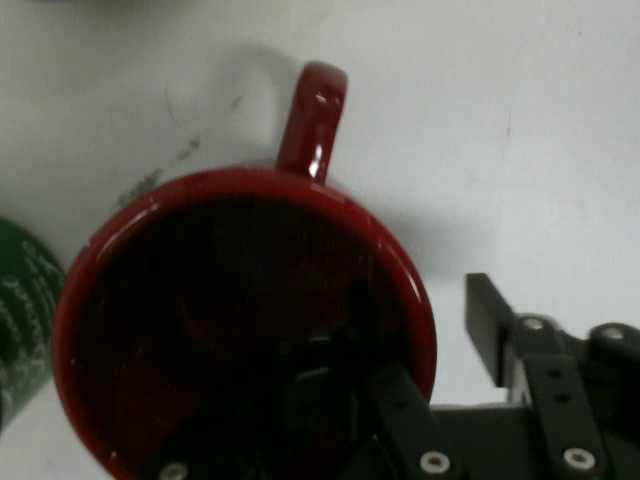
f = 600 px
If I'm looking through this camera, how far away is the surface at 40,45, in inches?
~8.4 inches

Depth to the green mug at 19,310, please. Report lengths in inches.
~7.6 inches

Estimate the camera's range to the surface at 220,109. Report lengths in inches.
~8.6 inches

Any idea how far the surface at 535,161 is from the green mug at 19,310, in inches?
~7.3 inches

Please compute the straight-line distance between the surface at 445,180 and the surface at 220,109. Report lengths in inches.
~3.4 inches

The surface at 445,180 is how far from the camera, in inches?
~9.0 inches

